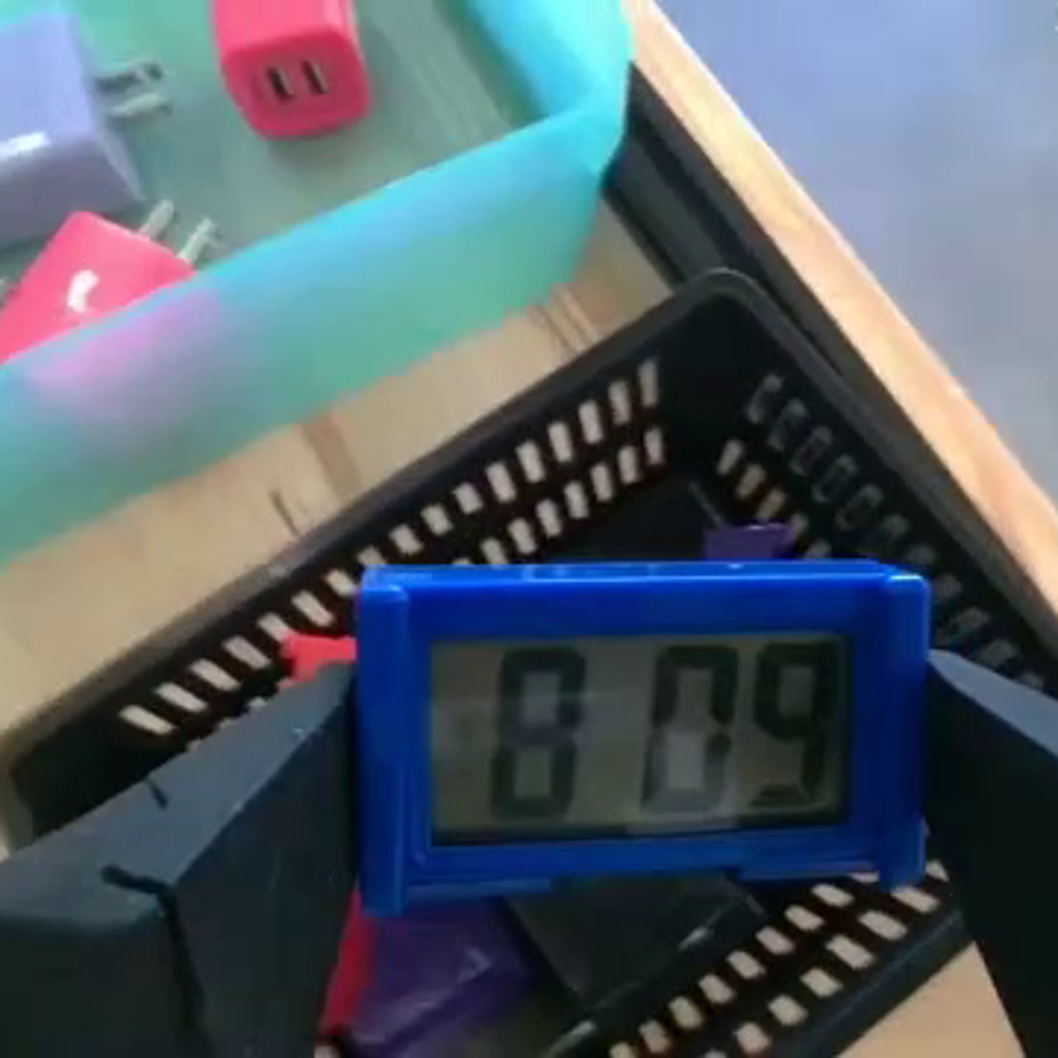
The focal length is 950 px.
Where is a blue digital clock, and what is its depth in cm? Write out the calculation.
Pixel: (636, 721)
Edge pixels: (363, 741), (921, 730)
Apparent size = √((921 − 363)² + (741 − 730)²) = 558 px
Actual size ≈ 5.6 cm
Depth = focal length × actual size / apparent size = 950 × 5.6 / 558 = 9.5 cm
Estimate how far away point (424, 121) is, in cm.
25.2
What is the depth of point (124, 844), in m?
0.064
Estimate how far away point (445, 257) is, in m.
0.195
